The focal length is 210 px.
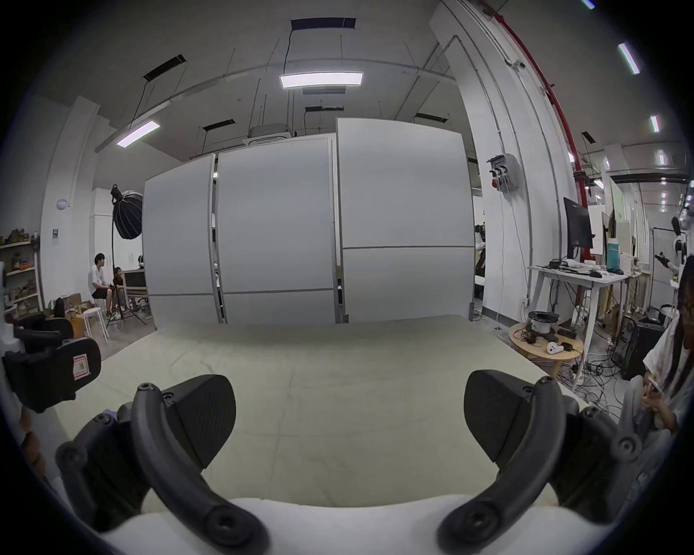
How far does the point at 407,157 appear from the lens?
1.454m

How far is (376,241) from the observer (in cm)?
153.2

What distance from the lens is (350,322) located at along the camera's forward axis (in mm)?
1605

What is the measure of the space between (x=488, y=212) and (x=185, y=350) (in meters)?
3.032

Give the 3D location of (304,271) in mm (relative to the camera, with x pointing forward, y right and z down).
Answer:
(1552, -320, -48)

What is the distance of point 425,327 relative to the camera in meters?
1.044

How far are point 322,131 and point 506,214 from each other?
20.165 ft

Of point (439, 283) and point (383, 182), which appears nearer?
point (383, 182)

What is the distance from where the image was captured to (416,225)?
60.59 inches

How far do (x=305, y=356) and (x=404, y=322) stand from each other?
61.9 centimetres

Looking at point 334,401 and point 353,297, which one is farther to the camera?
point 353,297

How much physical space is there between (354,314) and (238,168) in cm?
154.9

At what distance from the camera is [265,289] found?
5.085ft

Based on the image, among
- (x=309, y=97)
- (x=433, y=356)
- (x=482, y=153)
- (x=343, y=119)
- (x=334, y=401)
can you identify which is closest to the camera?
(x=334, y=401)

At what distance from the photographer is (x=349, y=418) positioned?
0.475 m

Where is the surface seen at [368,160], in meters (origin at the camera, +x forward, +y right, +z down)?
(1.437, 0.170, -0.913)

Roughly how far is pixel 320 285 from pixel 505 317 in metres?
2.075

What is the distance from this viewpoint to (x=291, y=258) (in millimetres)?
1532

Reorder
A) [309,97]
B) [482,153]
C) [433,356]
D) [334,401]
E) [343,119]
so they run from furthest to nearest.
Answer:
[309,97] > [482,153] > [343,119] > [433,356] > [334,401]

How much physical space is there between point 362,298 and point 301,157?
3.987ft

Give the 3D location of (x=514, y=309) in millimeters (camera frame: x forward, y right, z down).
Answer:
(1731, 1813, 346)

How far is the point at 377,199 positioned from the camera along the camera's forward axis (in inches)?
58.59
